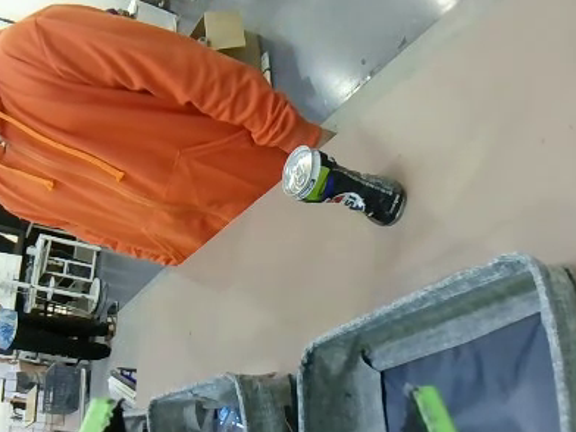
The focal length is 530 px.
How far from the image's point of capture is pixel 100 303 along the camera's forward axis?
5.58m

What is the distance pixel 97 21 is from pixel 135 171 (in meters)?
0.28

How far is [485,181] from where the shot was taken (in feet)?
1.61

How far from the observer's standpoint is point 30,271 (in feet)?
18.21

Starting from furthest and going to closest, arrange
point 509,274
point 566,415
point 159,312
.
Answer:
1. point 159,312
2. point 509,274
3. point 566,415

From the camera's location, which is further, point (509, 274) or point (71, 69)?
point (71, 69)

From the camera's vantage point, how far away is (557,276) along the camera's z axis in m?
0.35

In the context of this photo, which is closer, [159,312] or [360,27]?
[159,312]

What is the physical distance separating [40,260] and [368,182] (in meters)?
5.81

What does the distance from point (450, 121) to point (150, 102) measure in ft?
1.83

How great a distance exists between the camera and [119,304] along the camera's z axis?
500.0cm

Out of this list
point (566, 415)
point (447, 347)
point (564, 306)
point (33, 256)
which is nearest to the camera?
point (566, 415)

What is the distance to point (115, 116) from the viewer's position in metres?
0.88

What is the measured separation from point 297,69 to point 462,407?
2612 mm

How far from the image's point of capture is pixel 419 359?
1.631 feet

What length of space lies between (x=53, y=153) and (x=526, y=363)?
83.9 centimetres

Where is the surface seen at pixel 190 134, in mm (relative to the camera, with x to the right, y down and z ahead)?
(-176, -150, 942)

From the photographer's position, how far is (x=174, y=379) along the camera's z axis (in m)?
1.00

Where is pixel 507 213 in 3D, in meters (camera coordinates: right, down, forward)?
(0.204, -0.004, 0.461)

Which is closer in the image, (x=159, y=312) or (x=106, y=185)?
(x=106, y=185)

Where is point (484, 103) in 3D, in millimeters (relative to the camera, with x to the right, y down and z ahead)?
(203, -118, 513)

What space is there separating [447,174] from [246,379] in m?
0.32

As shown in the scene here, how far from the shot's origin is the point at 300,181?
21.07 inches
